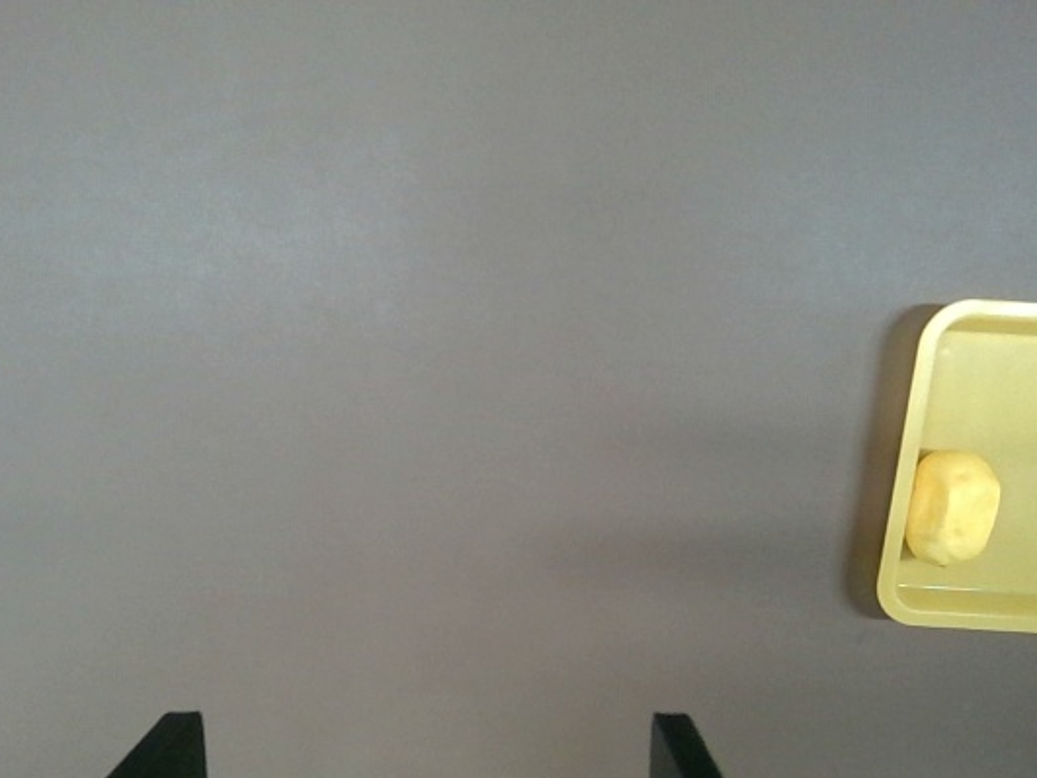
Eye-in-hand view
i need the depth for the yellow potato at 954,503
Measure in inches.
22.7 inches.
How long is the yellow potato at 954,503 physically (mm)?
88 millimeters.
